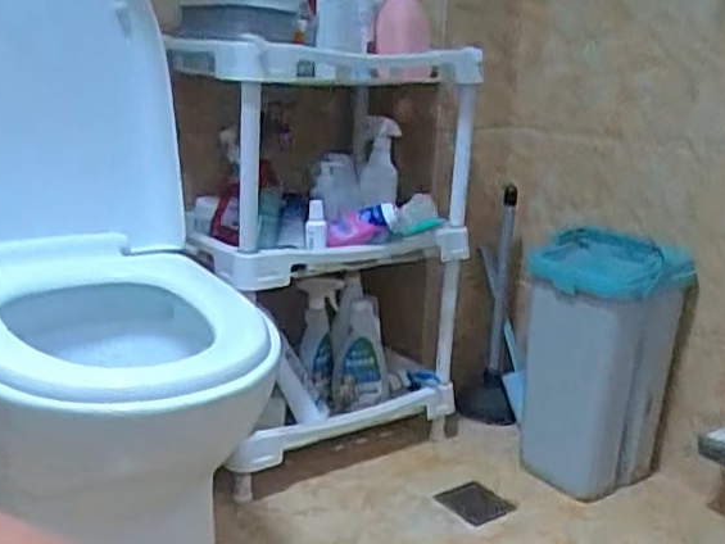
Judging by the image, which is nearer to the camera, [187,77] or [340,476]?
[187,77]

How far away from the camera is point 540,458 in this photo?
1425mm

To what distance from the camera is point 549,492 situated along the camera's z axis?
1.366m

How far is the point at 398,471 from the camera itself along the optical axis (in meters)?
1.360

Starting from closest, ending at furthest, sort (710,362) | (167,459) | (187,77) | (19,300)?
1. (167,459)
2. (19,300)
3. (187,77)
4. (710,362)

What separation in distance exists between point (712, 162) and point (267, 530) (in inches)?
35.52

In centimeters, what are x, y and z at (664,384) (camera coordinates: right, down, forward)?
(48.6, 18.1, 132.2)

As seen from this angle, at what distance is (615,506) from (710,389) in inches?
9.60

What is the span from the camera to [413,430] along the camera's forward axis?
1.440 metres

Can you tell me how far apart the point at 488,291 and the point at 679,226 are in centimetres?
38.3

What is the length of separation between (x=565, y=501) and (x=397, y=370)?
36.7 cm

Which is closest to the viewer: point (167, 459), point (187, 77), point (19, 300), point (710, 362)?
point (167, 459)

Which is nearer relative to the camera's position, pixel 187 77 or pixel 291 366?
pixel 187 77

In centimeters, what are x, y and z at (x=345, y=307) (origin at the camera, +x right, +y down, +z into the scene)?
(-3.0, 6.2, 140.5)

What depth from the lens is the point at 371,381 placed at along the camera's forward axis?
1.438 metres

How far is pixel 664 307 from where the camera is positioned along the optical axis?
4.108 ft

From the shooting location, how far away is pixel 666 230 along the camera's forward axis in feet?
4.697

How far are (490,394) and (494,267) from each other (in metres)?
0.258

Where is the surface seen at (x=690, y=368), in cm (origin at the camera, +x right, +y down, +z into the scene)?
(53.4, 15.8, 133.6)

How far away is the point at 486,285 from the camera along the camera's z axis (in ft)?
5.354

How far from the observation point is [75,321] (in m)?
1.043

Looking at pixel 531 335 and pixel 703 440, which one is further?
pixel 531 335

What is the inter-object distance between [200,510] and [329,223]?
1.611ft
